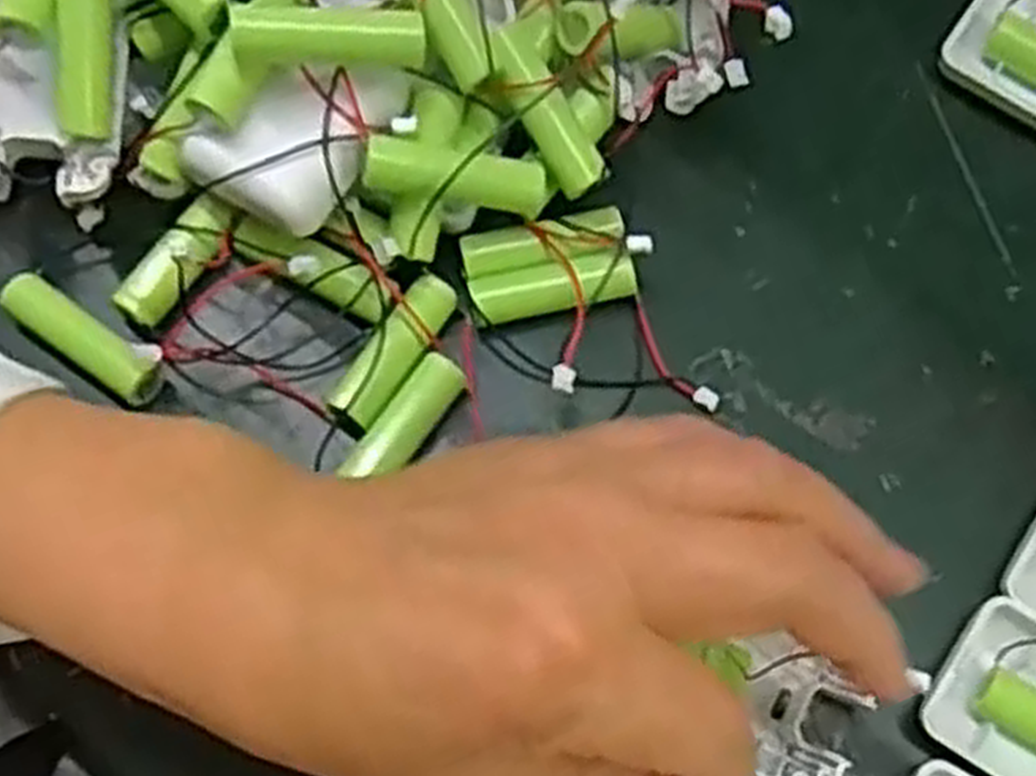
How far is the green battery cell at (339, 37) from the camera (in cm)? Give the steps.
Opposite edges: (225, 35), (427, 38)
Actual span ≈ 5.3 cm
Span in the image = sqrt((427 - 225)^2 + (38 - 35)^2) = 202 px
Focal length ≈ 1180 px
Distance from the camera = focal length * actual span / span in the image = 1180 * 5.3 / 202 = 31.0 cm
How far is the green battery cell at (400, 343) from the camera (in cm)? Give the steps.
Opposite edges: (447, 283), (339, 420)
Actual span ≈ 5.0 cm
Span in the image = sqrt((447 - 339)^2 + (420 - 283)^2) = 174 px
Distance from the camera = focal length * actual span / span in the image = 1180 * 5.0 / 174 = 33.9 cm
